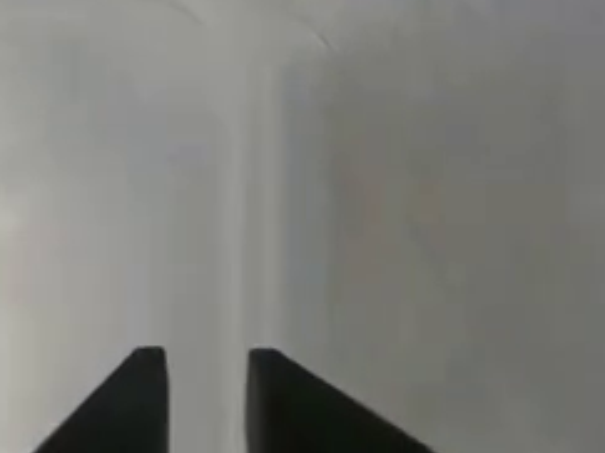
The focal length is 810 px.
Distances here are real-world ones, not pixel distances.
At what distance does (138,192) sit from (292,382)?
0.182 meters

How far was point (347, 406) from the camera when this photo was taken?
0.088 meters

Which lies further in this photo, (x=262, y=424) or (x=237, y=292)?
(x=237, y=292)

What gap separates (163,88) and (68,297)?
85mm

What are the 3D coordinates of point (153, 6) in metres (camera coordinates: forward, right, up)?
(0.250, -0.047, 0.069)

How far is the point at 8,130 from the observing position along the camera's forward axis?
0.893ft

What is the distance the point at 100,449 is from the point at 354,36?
0.611 feet

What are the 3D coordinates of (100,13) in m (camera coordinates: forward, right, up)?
(0.254, -0.065, 0.069)

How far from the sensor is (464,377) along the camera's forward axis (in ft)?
0.843

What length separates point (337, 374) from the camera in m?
0.267

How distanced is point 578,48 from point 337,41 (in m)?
0.062

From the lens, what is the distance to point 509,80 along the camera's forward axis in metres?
0.233

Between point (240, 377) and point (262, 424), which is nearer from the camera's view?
point (262, 424)

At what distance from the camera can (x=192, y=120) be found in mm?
257

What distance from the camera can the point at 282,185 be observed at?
0.838 ft

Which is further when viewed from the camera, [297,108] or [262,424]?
[297,108]

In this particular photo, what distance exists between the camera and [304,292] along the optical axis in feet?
0.861

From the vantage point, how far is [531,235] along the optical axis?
24.2cm

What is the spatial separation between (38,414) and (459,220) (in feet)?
0.563

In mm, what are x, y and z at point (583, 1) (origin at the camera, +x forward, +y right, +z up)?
(224, 69, 57)

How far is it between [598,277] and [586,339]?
18 millimetres
